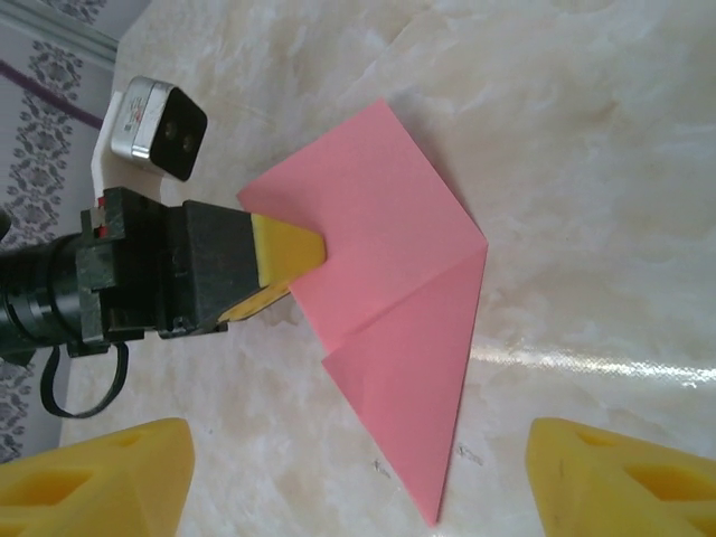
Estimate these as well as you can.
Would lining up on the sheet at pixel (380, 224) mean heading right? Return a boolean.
true
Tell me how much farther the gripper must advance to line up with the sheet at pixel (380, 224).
13.7 cm
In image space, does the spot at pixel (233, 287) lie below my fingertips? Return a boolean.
false
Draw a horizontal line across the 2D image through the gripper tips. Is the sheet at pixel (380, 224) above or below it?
above
